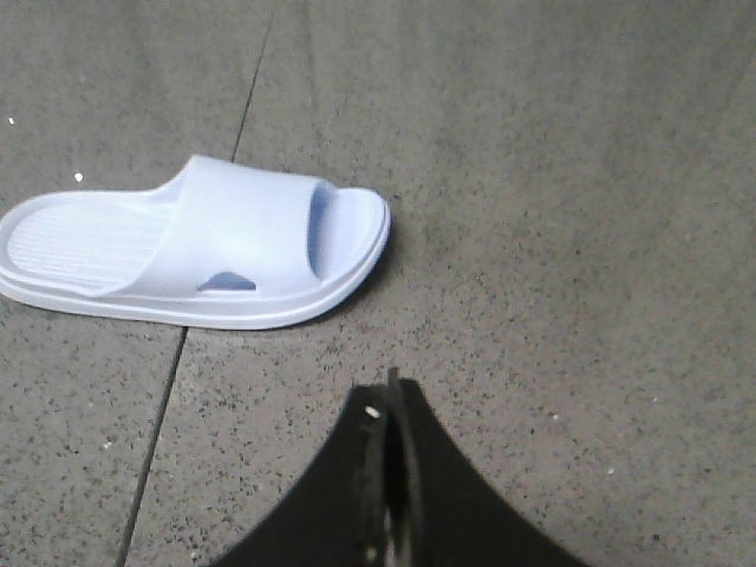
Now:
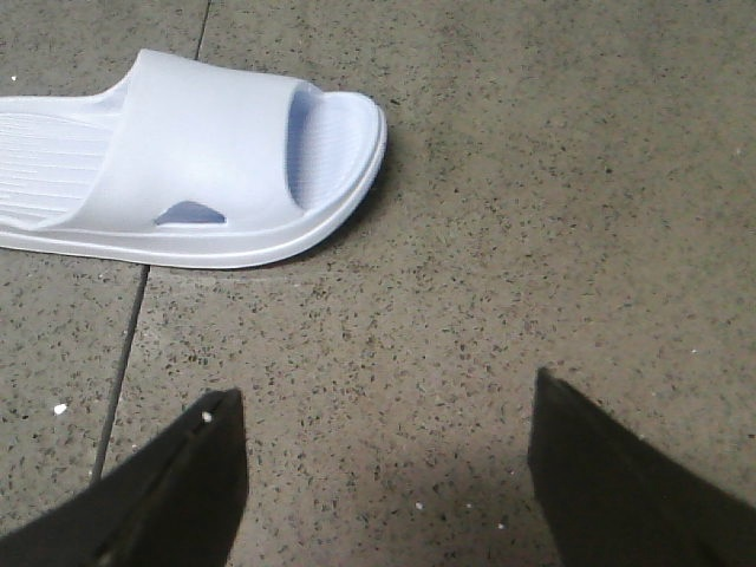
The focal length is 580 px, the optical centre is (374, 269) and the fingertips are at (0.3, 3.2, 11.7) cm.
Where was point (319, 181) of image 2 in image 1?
[334, 257]
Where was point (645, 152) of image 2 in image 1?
[609, 237]
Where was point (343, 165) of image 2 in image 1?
[354, 245]
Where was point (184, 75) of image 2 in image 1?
[227, 174]
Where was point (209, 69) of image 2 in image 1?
[247, 170]
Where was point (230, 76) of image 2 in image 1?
[264, 176]
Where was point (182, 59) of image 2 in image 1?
[226, 163]
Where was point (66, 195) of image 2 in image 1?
[124, 268]
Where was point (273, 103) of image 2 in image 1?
[297, 197]
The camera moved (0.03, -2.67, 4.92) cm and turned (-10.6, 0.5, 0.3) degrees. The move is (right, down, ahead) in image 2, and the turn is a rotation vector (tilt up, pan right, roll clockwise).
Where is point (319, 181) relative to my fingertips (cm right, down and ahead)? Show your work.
Match in image 1: (334, 257)
Lens distortion: small
With the camera's turn undone = (334, 257) rotated by (10.6, -0.5, -0.3) degrees = (328, 148)
Parallax in y = 148 − 181 = -33 px
Pixels from centre = 148 − 269 = -121 px
Depth = (focal length × move down − pixels from centre × move ahead) ÷ parallax = (580 × (-2.67) − (-121) × 4.92) ÷ (-33) = (-1548.6 − (-595.32)) ÷ (-33) = -953.28 ÷ (-33) = 28.9 cm
Right of the camera = (x − centre x) × depth ÷ focal length = (319 − 374) × 28.9 ÷ 580 = -2.7 cm
Down from the camera = (y − centre y) × depth ÷ focal length = (181 − 269) × 28.9 ÷ 580 = -4.4 cm
From the fingertips = (right, down, depth) − fingertips = (-2.7, -4.4, 28.9) − (0.3, 3.2, 11.7) = (-3.0, -7.6, 17.2) cm
Between the fingers? no
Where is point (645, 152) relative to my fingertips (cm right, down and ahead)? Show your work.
Match in image 1: (609, 237)
Lens distortion: small
With the camera's turn undone = (609, 237) rotated by (10.6, -0.5, -0.3) degrees = (609, 126)
Parallax in x = 609 − 645 = -36 px
Pixels from centre = 609 − 374 = 235 px
Depth = (focal length × move right − pixels from centre × move ahead) ÷ parallax = (580 × 0.03 − 235 × 4.92) ÷ (-36) = (17.4 − 1156.2) ÷ (-36) = -1138.8 ÷ (-36) = 31.6 cm
Right of the camera = (x − centre x) × depth ÷ focal length = (645 − 374) × 31.6 ÷ 580 = 14.8 cm
Down from the camera = (y − centre y) × depth ÷ focal length = (152 − 269) × 31.6 ÷ 580 = -6.4 cm
From the fingertips = (right, down, depth) − fingertips = (14.8, -6.4, 31.6) − (0.3, 3.2, 11.7) = (14.5, -9.6, 19.9) cm
Between the fingers? no
